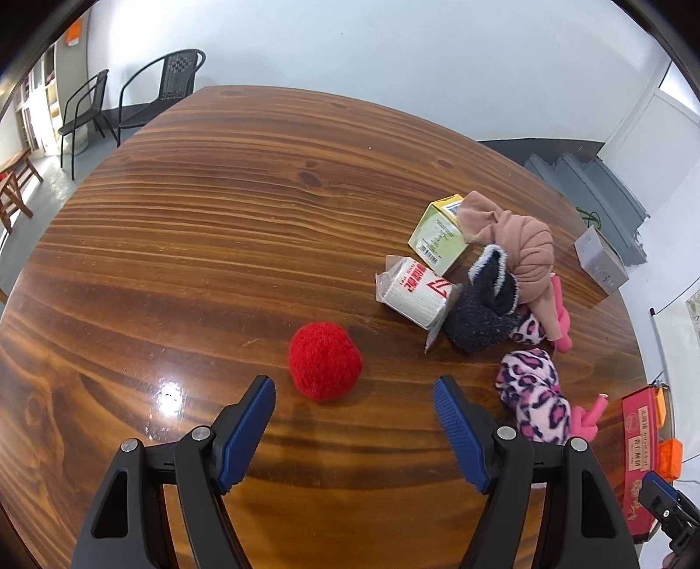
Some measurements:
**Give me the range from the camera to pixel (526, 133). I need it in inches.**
48.3 in

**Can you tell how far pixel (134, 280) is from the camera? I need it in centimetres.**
15.4 cm

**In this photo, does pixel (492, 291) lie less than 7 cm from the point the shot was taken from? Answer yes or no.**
no

